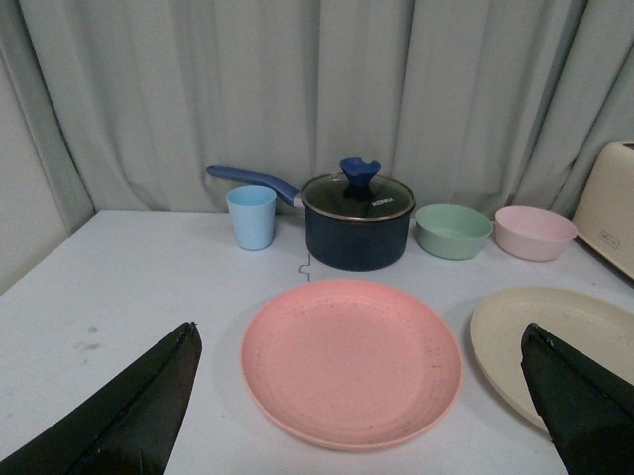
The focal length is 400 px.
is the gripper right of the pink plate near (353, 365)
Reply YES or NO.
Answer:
NO
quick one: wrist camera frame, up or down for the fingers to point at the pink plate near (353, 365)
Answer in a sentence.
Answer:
Move down in the image.
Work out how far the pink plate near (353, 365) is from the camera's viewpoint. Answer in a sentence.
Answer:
The camera is 423 mm from the pink plate near (353, 365).
